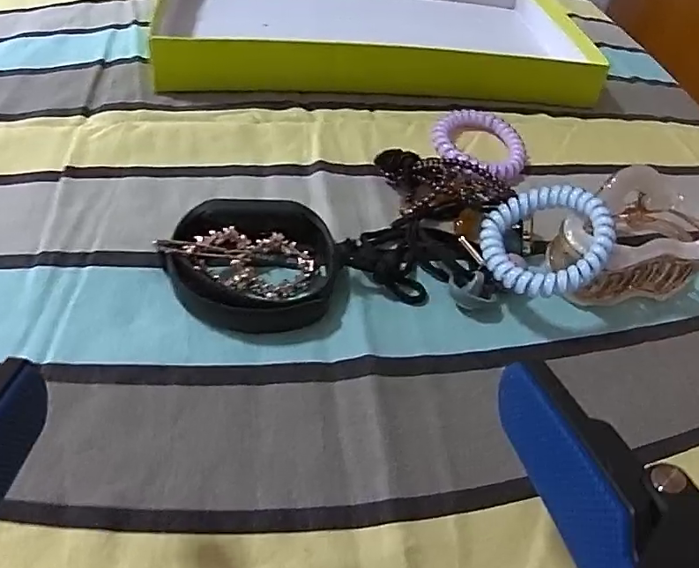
The small black dish seen at <254, 266> and the point at <285, 27> differ in depth, and the closer of them is the small black dish seen at <254, 266>.
The actual distance between the small black dish seen at <254, 266> and the open lime-green box seen at <373, 62> is close to 14.0cm.
As for the striped tablecloth seen at <192, 462> and the open lime-green box seen at <373, 62>, the farther away is the open lime-green box.
From the camera's viewpoint, the farther of the point at <194, 294> and the point at <197, 191> is the point at <197, 191>.
Relative to the camera, the point at <390, 368> sits at a depth of 19.0cm.
The distance of the point at <285, 27> from the striped tablecloth seen at <192, 462> is about 28.1cm.
Looking through the camera, the point at <434, 443> is about 17.4cm away.
